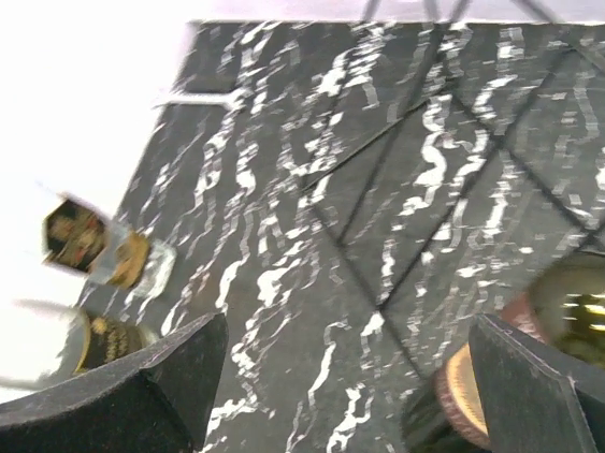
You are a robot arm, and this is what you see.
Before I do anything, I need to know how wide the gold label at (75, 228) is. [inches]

~2.3 in.

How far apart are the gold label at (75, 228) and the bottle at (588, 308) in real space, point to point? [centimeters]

~42.1 cm.

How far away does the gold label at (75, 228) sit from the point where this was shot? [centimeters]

~42.3 cm.

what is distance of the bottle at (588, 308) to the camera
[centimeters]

~23.6 cm.

